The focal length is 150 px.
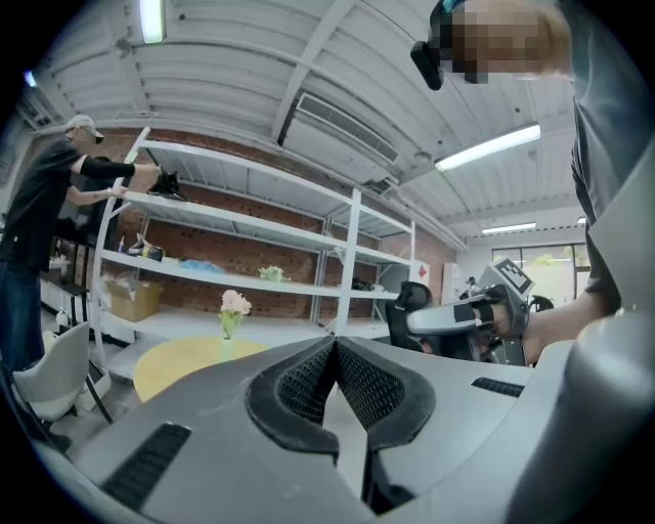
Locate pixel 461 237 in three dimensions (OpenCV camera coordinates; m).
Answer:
(3.876, -0.716, 3.744)

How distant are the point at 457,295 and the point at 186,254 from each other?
18.167 feet

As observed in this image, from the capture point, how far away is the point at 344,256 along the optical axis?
1.453 m

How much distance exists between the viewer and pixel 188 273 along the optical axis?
755mm

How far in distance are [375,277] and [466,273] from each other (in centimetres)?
373.7

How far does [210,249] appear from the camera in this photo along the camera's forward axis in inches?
51.89

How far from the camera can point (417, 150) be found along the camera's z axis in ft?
5.223

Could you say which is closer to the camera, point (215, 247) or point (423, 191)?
point (215, 247)

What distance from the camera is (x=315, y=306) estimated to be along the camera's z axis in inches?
67.35

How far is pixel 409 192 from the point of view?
8.304 ft

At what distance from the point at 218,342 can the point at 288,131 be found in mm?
1921

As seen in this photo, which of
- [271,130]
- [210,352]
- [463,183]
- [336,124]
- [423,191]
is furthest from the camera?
[423,191]

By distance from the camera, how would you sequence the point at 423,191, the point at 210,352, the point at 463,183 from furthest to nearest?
the point at 423,191 > the point at 463,183 > the point at 210,352

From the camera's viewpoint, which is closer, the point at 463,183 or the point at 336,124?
the point at 336,124

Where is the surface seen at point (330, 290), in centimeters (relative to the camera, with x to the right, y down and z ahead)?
(0.2, 22.7, 123.3)

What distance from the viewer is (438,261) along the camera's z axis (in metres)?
3.424

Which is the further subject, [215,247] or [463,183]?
[463,183]

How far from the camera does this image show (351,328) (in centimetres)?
160.1

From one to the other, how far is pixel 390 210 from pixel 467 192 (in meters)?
1.460

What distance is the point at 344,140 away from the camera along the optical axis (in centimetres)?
145.4

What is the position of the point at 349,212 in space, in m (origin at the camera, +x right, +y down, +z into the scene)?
(0.215, -0.546, 1.640)

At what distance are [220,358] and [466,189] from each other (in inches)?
139.98

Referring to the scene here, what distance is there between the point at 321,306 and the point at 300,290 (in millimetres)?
835
